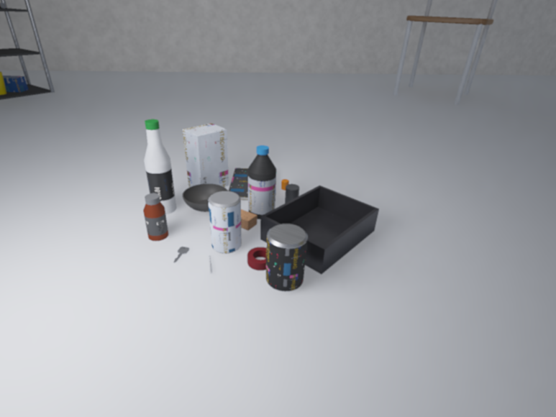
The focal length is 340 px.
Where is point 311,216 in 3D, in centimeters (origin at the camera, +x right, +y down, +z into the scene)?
(8.7, 2.1, 87.8)

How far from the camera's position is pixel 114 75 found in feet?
8.092

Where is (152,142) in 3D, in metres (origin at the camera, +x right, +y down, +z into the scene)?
(-0.286, -0.151, 0.781)

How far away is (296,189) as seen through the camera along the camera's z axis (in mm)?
903

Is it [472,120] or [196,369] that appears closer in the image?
[196,369]

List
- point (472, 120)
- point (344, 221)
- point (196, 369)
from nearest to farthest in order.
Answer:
point (196, 369), point (344, 221), point (472, 120)

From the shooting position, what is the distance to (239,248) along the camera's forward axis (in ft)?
2.451

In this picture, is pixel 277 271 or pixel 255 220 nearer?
pixel 277 271

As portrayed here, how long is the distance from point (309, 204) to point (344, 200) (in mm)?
89

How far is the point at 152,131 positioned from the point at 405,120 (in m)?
1.365

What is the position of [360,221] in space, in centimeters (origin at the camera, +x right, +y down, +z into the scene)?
(18.3, 2.9, 75.2)

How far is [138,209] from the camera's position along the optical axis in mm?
880

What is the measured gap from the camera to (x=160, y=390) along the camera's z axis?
47.0 cm

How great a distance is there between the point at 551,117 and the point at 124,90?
247.2 centimetres

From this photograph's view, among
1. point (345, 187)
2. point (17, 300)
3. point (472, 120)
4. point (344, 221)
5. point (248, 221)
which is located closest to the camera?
point (17, 300)

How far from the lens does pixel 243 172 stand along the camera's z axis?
3.541 feet

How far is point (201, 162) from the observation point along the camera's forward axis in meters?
0.916

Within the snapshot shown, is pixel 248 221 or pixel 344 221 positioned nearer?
pixel 248 221

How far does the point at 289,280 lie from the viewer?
626mm

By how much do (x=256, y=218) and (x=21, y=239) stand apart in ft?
1.705

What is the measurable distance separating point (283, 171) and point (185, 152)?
326 mm

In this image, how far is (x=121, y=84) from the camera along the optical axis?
2217 millimetres

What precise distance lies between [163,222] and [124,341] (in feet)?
0.924
